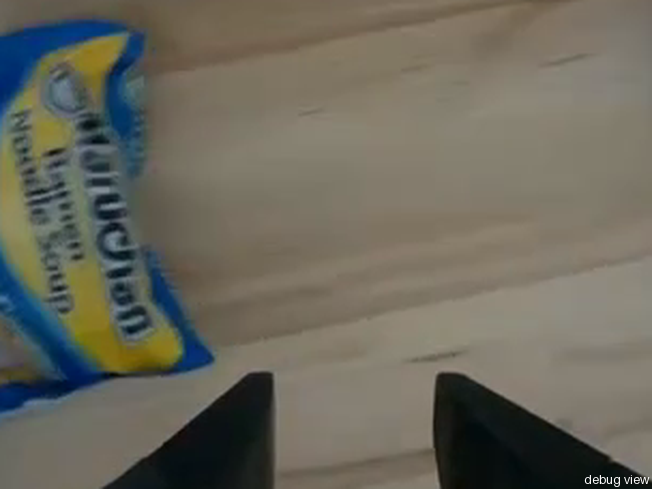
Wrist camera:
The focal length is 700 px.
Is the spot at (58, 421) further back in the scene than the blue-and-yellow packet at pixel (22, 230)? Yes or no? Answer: Yes.
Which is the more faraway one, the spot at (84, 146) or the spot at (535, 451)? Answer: The spot at (84, 146) is further away.
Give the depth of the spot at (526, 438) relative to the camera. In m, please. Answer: That's 0.081 meters.
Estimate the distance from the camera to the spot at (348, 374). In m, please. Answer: About 0.285 meters from the camera.
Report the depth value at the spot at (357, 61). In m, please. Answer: It's roughly 0.287 meters from the lens.
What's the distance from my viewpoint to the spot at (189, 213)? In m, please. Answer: Around 0.281 meters.
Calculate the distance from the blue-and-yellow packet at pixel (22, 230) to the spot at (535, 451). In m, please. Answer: It comes to 0.203 meters.
